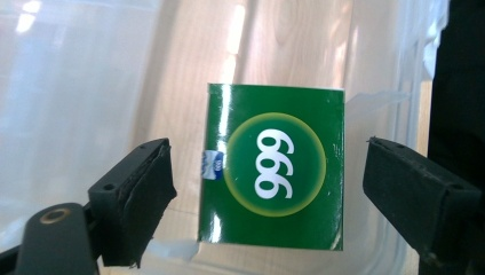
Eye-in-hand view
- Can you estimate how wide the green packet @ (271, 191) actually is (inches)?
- About 2.9 inches
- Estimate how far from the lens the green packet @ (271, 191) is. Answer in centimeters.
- About 12.7 centimeters
